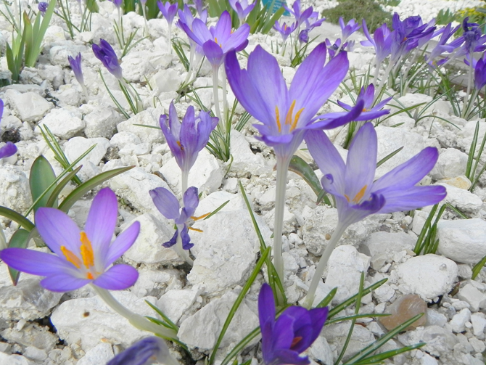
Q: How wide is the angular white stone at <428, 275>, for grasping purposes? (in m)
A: 0.036 m.
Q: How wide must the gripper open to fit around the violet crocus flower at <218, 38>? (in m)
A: 0.043 m.
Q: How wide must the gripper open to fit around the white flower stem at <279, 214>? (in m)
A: 0.003 m.
